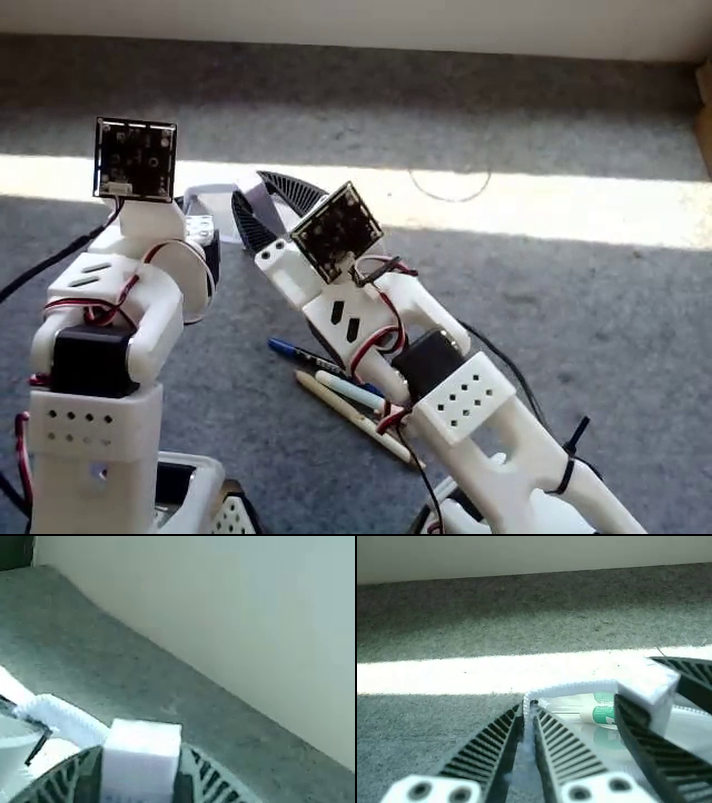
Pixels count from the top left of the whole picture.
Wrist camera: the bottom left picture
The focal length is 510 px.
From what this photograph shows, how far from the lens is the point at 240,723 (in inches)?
19.36

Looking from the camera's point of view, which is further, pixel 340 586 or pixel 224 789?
pixel 340 586

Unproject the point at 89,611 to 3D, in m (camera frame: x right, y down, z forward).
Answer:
(-0.108, -0.070, 0.622)

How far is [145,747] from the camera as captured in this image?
4.60 inches

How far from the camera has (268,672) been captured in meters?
0.504

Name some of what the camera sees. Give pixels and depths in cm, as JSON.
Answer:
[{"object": "pale wall", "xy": [299, 596], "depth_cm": 46.1}]

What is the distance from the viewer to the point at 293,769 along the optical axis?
17.75 inches

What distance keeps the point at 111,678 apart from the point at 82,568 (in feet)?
0.712

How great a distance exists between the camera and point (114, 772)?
0.116 metres

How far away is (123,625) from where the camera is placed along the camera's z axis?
0.611 m

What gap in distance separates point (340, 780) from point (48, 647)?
1.036 ft

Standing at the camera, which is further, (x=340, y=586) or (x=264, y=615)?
(x=264, y=615)

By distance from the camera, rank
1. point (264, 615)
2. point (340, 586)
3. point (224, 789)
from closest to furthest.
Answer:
point (224, 789), point (340, 586), point (264, 615)

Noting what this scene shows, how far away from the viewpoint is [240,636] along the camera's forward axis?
20.36 inches

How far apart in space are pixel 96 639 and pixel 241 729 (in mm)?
197

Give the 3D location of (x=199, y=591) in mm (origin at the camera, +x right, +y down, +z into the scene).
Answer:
(23, -82, 541)

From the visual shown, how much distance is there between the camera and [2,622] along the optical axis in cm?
56.5

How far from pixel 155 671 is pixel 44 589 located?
0.211 meters
